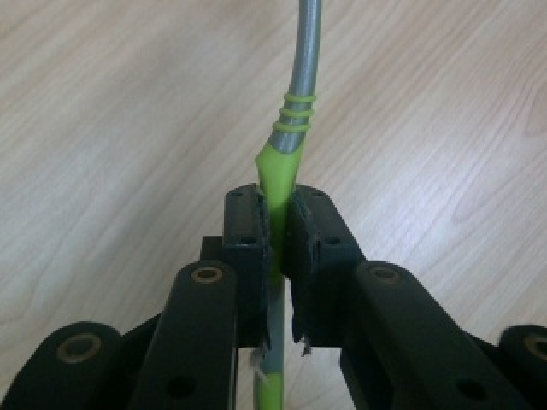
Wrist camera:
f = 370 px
How far are the slim toothbrush at (279, 171) and the spot at (7, 373) from each other? -> 6.2 inches.
Between the spot at (443, 130) and the spot at (375, 24), how far is it? -> 2.5 inches.
Could you work out the distance between the spot at (212, 209) and the spot at (94, 164)? -> 2.3 inches.
